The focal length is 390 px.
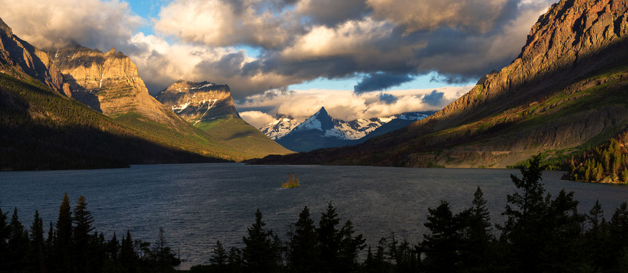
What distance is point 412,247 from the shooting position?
69750 millimetres

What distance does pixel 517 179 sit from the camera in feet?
109

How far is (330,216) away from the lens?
135ft

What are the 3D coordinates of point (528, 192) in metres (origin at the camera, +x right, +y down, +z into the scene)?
(18.81, 4.87, 34.25)

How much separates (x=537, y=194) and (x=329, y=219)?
1938 cm

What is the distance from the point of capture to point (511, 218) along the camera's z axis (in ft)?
119

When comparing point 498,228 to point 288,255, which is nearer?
point 498,228

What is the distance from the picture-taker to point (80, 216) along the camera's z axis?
66750 millimetres

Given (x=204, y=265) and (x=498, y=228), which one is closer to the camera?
(x=498, y=228)

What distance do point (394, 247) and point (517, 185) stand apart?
108 ft

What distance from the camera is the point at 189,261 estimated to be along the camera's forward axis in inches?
2731

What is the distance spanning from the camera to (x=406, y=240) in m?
72.8

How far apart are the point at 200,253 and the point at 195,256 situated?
5.69 ft

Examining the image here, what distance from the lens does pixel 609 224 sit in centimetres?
6178

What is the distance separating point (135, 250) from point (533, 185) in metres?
70.4

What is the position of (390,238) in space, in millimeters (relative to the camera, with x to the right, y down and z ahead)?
(15317, 20445, 78438)

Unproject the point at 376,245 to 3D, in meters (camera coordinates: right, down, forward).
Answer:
(11.88, 20.60, 74.06)

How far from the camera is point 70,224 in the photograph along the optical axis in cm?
6856

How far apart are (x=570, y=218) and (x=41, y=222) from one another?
7588 centimetres

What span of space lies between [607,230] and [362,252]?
37.4m

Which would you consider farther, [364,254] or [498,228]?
[364,254]
